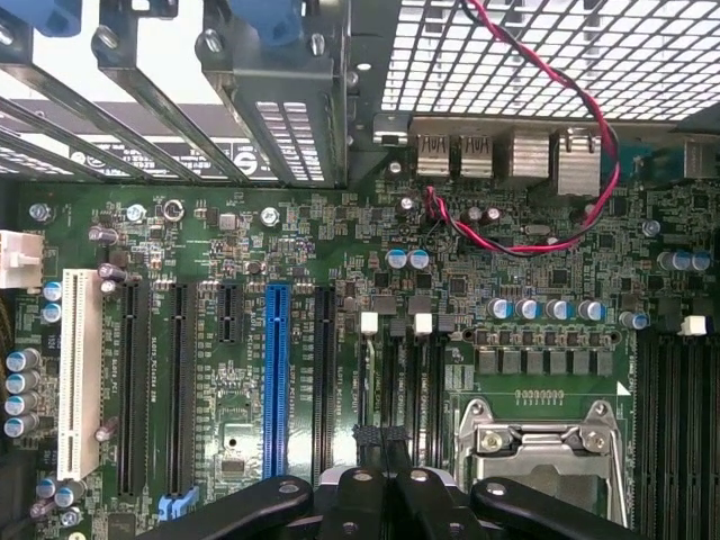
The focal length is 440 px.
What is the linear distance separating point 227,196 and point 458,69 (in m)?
0.114

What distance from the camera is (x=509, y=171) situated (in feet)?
0.574

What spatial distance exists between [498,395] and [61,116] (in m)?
0.190

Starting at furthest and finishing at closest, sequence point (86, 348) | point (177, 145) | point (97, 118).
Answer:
point (86, 348) > point (177, 145) > point (97, 118)

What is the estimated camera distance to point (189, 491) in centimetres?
19.0

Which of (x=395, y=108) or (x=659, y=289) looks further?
(x=659, y=289)

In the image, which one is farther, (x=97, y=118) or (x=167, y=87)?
(x=97, y=118)

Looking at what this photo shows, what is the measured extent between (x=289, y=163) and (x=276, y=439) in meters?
0.115

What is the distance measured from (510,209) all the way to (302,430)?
5.33 inches

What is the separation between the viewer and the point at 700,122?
164 millimetres

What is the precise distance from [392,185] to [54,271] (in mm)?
154

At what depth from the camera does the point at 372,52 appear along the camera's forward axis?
116 millimetres

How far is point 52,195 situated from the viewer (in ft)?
0.637

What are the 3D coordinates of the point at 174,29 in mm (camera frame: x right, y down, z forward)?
(-37, -49, 87)

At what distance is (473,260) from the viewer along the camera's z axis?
199 mm

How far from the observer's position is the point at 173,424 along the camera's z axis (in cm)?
18.9

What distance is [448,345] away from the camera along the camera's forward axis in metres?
0.198

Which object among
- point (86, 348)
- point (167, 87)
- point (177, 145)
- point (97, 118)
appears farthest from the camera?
point (86, 348)

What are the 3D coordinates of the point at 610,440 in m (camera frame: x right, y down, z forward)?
(0.112, 0.074, 0.196)

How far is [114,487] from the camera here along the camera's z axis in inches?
7.60

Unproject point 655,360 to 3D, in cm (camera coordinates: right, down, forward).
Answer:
(13.3, 3.8, 19.7)

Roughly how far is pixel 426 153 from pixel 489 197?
0.124 feet

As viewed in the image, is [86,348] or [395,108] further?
[86,348]
